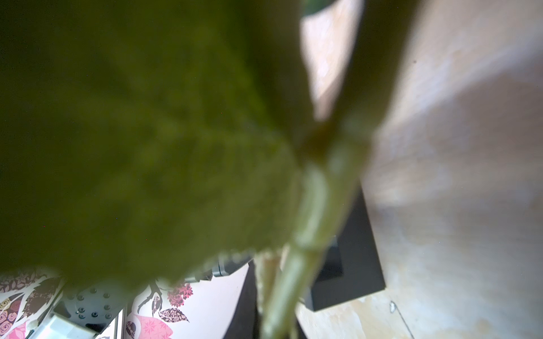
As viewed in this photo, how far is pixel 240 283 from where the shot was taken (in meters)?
0.68

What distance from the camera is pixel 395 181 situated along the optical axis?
11.9 centimetres

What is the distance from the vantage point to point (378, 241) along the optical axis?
133mm

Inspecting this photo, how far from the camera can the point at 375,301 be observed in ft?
0.45

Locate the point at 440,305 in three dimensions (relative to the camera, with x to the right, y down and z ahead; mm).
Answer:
(87, 66, 94)

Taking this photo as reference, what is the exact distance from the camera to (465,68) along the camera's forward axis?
0.272 ft

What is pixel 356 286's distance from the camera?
12.1 centimetres

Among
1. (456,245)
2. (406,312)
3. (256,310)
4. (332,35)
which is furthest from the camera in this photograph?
(332,35)

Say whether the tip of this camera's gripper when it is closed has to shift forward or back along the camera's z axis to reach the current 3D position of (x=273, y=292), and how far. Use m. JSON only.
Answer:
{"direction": "back", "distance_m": 0.024}

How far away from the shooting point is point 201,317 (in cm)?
62.9

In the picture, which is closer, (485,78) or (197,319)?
(485,78)

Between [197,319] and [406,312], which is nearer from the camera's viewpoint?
[406,312]

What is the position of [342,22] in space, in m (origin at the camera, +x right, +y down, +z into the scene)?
(0.070, -0.118, 0.171)

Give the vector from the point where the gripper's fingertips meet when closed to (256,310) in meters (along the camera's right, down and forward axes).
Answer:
(-0.003, -0.003, -0.030)

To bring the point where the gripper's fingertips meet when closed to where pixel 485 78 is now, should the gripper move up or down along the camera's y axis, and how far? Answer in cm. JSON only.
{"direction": "up", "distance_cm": 8.2}

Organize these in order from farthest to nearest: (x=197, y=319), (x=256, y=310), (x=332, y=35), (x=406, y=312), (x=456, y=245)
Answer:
(x=197, y=319)
(x=332, y=35)
(x=406, y=312)
(x=456, y=245)
(x=256, y=310)

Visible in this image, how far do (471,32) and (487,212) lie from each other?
7.1 centimetres

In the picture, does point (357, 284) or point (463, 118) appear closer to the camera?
point (463, 118)

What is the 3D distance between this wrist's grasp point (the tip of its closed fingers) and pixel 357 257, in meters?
0.07

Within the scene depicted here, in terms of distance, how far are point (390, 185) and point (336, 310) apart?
0.14m

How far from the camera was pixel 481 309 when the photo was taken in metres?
0.08

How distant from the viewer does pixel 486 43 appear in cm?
7.6

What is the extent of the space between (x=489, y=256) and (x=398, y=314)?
67mm

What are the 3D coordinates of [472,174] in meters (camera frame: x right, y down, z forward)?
(0.089, 0.005, 0.081)

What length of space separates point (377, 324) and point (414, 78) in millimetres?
154

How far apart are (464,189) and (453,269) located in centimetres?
3.6
